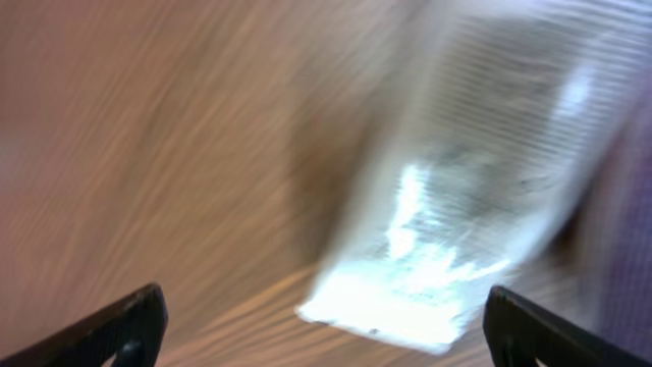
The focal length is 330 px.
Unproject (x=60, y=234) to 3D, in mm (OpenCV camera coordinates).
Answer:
(-209, 42, 260)

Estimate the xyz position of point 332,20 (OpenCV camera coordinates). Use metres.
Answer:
(0.004, -0.067, 0.137)

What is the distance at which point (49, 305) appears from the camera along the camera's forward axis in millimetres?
308

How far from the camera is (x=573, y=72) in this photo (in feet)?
0.38

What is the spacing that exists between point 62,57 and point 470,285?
0.848 ft

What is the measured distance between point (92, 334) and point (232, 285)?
0.506ft

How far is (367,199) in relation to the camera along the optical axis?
161mm

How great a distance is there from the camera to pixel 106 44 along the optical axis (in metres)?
0.18

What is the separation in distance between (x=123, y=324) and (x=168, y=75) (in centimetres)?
13.7

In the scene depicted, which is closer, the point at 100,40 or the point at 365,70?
the point at 365,70

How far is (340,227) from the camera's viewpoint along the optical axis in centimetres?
17.2

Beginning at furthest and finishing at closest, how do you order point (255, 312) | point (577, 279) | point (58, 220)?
point (58, 220) > point (255, 312) > point (577, 279)

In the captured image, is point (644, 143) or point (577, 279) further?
point (577, 279)

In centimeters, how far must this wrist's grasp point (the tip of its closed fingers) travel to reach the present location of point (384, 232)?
7.7

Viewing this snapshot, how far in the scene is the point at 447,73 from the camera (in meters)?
0.13

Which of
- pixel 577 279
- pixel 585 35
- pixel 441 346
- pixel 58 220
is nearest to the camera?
pixel 585 35

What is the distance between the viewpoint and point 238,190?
0.609ft

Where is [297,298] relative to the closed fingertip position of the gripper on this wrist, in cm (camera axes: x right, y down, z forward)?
(-1.5, 3.6, 10.6)

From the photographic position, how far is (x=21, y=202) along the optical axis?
261 millimetres

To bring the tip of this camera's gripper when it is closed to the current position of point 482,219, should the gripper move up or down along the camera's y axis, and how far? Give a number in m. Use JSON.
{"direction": "up", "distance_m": 0.018}

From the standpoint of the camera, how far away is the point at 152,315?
3.48 inches

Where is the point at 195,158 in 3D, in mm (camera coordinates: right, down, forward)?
(-73, -13, 188)

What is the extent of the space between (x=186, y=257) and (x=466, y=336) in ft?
0.57

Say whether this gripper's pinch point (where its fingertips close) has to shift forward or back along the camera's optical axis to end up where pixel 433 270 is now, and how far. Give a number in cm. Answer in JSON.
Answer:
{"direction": "forward", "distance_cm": 6.8}

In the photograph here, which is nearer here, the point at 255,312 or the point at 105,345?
the point at 105,345

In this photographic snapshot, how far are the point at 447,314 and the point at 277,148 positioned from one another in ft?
0.40
